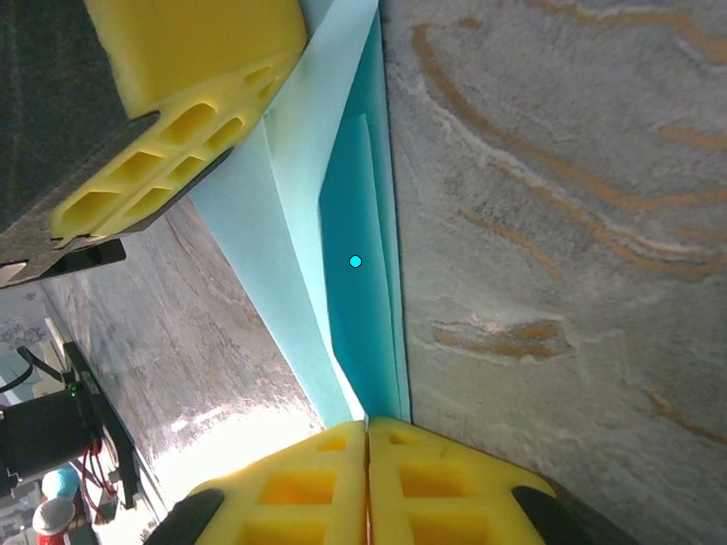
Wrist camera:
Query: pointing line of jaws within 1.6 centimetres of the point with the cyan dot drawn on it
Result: Nope
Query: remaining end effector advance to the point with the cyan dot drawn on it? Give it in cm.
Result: Approximately 1.0 centimetres
